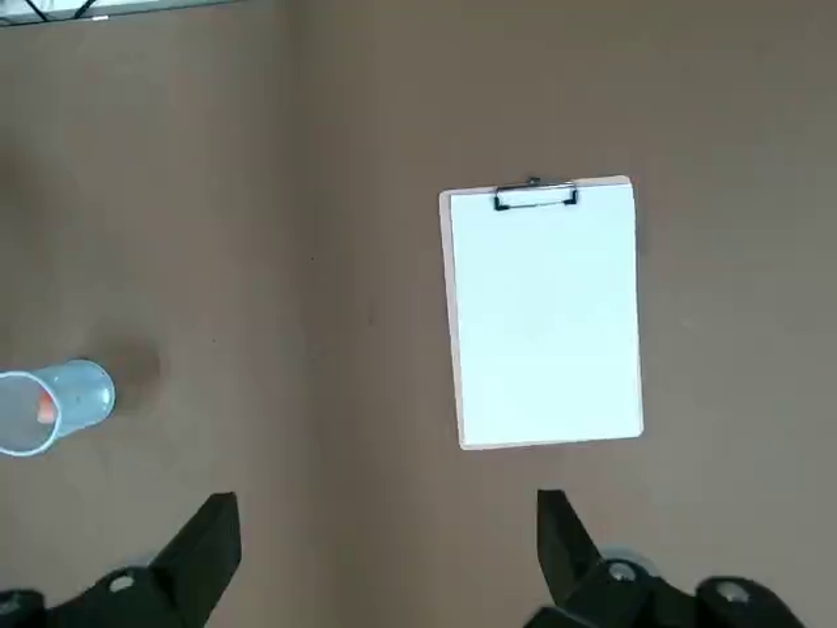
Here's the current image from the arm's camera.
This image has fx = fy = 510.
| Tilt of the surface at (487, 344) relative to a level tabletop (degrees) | 0 |
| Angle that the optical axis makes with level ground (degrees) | 86 |
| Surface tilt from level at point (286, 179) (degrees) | 0 |
